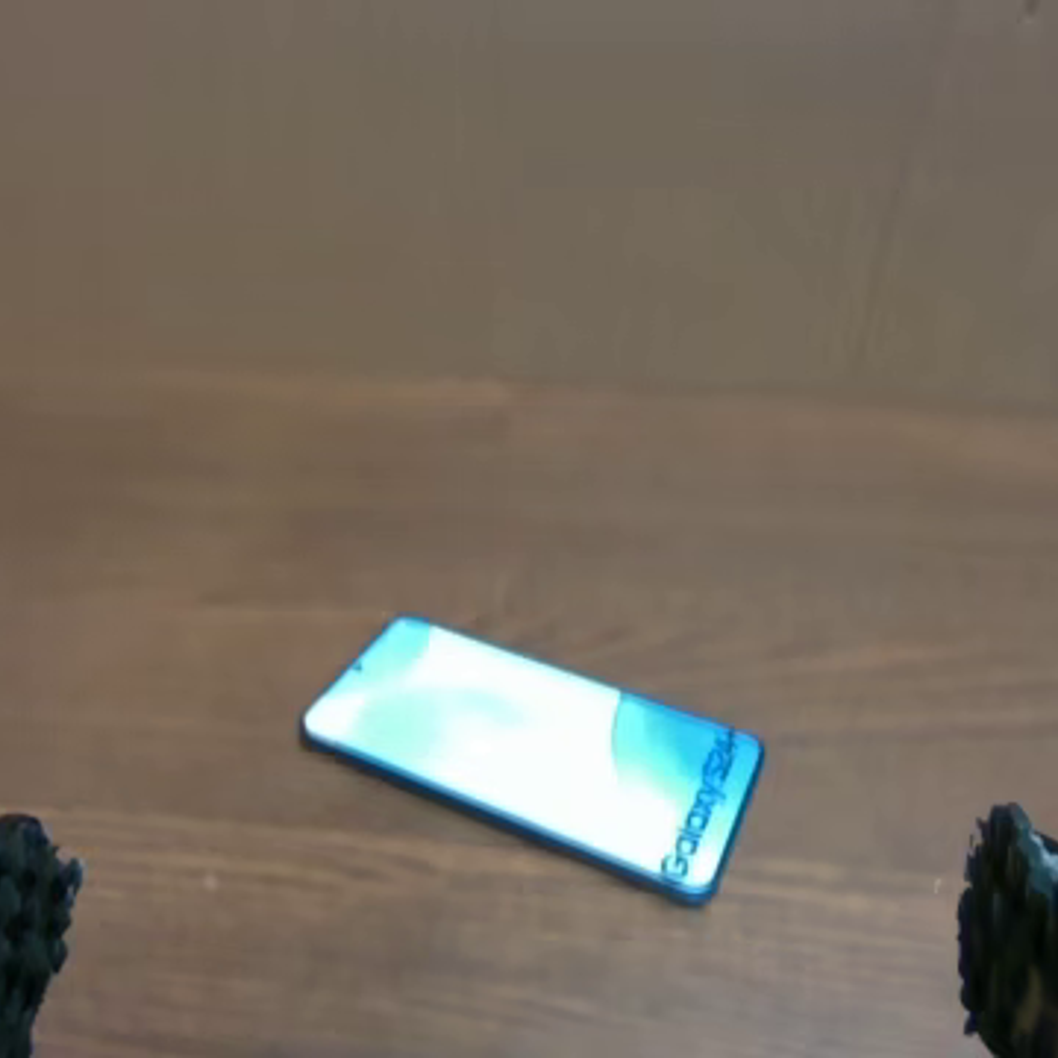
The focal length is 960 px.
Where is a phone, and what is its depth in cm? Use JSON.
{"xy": [577, 762], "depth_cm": 33.5}
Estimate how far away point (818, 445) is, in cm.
56.0
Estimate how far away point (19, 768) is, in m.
0.34
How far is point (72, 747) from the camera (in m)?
0.34
